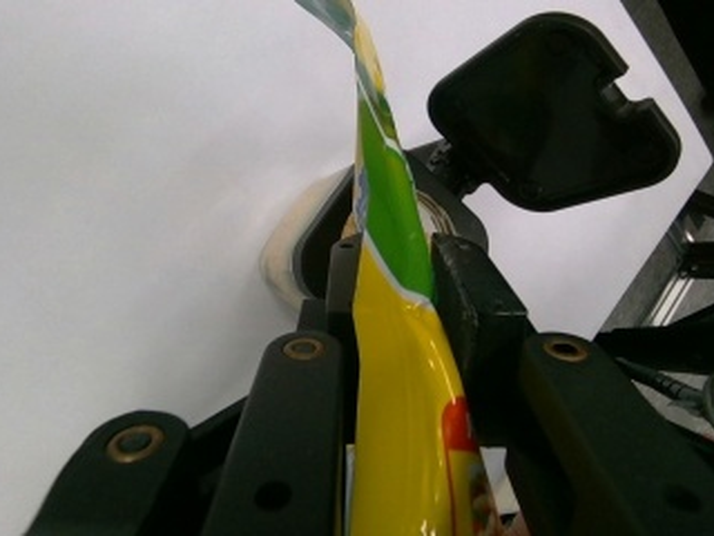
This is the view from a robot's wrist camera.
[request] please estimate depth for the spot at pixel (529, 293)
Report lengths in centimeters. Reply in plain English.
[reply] The depth of the spot at pixel (529, 293) is 33.6 cm.
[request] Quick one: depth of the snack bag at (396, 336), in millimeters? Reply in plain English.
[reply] The snack bag at (396, 336) is at a depth of 80 mm.
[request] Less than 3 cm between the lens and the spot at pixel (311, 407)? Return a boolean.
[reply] False
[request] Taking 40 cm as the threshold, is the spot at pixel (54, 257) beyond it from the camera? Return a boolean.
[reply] False
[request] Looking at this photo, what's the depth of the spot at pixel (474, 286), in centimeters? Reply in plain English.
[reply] Relative to the camera, the spot at pixel (474, 286) sits at a depth of 8.7 cm.
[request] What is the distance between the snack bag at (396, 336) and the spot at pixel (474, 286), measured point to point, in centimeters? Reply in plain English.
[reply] A straight line from the snack bag at (396, 336) to the spot at pixel (474, 286) would be 1.8 cm long.
